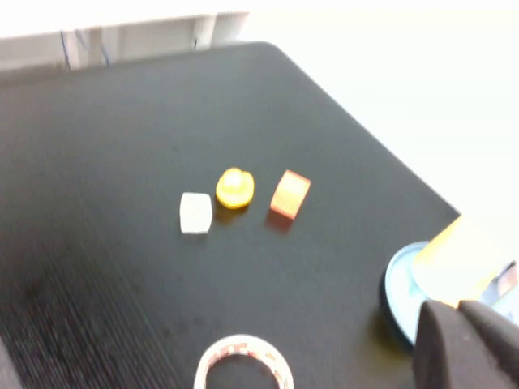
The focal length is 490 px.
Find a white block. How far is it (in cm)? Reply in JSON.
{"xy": [195, 204], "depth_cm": 57.5}
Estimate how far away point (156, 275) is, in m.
0.504
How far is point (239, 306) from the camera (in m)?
0.504
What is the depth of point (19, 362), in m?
0.416
